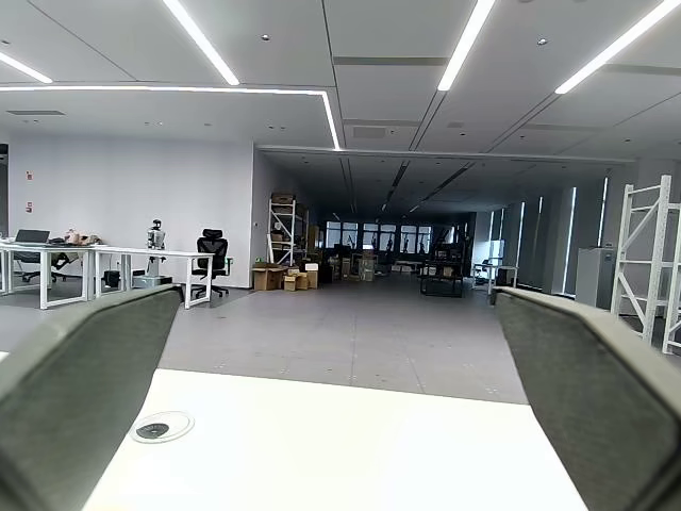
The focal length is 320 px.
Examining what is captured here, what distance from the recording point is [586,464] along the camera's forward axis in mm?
61

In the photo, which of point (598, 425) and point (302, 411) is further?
point (302, 411)

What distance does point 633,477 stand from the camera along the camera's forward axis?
49 mm

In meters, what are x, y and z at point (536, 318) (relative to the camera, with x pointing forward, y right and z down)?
(0.075, 0.045, 0.010)

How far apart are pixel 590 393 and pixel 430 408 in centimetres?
36.4

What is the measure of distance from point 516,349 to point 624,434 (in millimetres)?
34

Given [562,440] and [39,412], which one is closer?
[39,412]

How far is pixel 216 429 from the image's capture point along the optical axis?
32.9 cm

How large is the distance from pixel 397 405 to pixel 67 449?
37.9 centimetres

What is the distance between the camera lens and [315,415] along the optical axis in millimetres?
363

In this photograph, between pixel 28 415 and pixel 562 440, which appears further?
pixel 562 440

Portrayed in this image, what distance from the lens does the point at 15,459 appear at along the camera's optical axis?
1.75 inches

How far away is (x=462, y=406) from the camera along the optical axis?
0.399 metres

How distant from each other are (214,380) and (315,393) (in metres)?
0.139

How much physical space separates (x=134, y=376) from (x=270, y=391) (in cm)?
36.3

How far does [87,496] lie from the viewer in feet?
0.199

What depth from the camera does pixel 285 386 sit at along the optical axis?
42.7 centimetres

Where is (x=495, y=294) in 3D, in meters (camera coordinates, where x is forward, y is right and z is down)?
(0.096, 0.046, 0.006)

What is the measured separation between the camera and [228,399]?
38.8 cm

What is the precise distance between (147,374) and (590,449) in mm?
100

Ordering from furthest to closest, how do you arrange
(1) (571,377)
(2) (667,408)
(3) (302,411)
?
(3) (302,411) > (1) (571,377) > (2) (667,408)

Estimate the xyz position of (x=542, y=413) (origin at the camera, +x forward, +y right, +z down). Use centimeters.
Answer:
(7.6, 4.8, 3.3)

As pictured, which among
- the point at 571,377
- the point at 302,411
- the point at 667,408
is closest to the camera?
the point at 667,408
